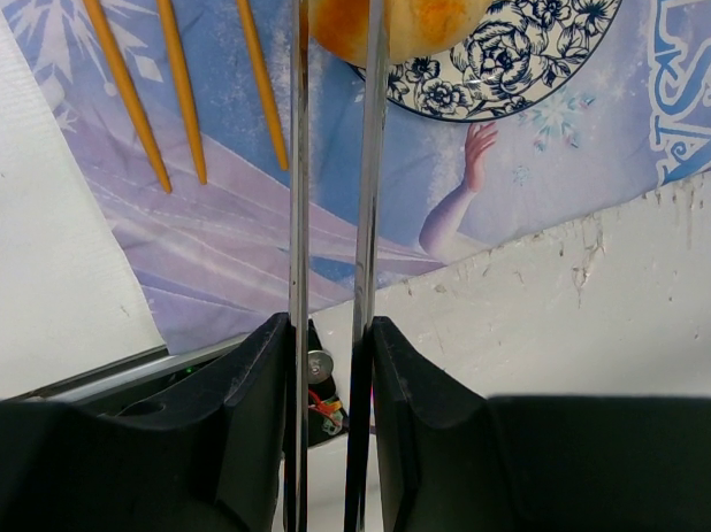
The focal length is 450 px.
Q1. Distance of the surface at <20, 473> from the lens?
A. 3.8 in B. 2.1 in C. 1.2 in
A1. C.

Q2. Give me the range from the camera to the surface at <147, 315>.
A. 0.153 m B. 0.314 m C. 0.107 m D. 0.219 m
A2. B.

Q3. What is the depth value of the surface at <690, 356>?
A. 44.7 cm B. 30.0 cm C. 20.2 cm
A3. A.

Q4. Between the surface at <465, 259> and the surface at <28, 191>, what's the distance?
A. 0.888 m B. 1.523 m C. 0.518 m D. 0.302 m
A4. D.

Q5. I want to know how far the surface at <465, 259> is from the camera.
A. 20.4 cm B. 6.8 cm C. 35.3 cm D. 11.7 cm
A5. C.

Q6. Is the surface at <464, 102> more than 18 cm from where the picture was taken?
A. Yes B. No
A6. A.

